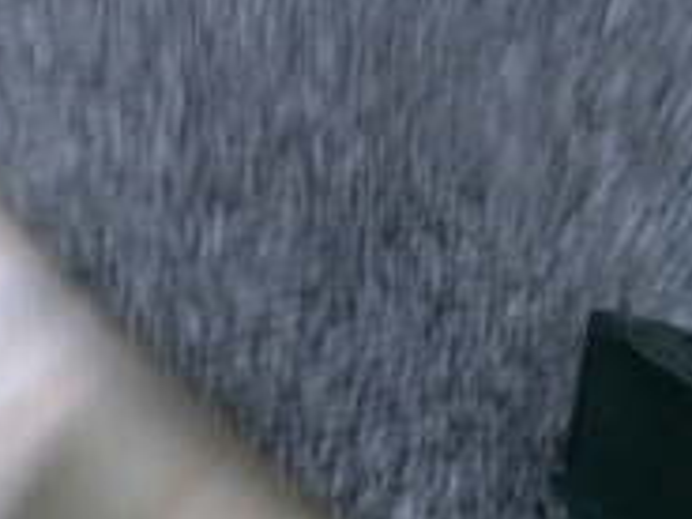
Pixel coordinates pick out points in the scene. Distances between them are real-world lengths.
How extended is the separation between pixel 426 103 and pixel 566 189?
0.02 meters

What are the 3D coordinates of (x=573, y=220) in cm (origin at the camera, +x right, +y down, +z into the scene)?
(2.8, -0.5, 10.9)

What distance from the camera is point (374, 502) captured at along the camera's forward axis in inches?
3.66

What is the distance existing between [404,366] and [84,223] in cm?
4.3

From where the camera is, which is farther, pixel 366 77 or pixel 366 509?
pixel 366 77

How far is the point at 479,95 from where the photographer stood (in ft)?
0.38

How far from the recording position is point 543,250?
10.7cm

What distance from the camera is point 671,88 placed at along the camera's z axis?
120 mm

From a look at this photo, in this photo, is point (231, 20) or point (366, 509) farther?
point (231, 20)

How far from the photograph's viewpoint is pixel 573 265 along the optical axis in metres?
0.11

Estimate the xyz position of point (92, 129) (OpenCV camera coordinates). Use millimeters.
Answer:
(-34, -18, 106)

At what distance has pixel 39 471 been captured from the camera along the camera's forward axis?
106 mm

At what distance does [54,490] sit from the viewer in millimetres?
105

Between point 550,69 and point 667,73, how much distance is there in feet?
0.05

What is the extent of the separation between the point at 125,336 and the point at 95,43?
1.67 inches

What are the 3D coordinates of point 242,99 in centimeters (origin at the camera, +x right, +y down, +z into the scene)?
(-1.4, -2.2, 11.1)

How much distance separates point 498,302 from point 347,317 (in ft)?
0.06

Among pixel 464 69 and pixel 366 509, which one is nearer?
pixel 366 509

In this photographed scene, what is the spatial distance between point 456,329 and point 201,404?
0.03 metres

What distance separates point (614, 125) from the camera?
116mm

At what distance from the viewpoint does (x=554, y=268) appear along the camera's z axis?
0.349ft
